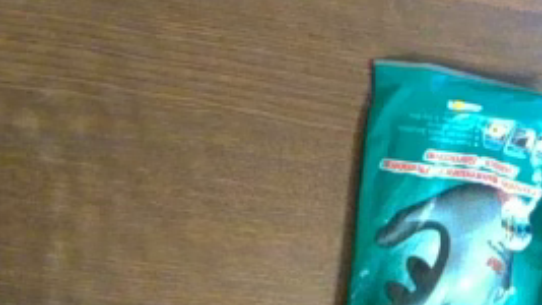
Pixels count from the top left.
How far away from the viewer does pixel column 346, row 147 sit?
Pixel column 346, row 147 sits about 45.6 cm away.
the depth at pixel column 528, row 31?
I'd say 48.5 cm.
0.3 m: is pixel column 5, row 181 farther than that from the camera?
yes
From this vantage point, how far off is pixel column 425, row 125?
About 44.3 cm from the camera.
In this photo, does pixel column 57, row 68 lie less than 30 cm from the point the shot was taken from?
no
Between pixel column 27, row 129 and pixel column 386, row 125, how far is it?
About 23.8 cm.
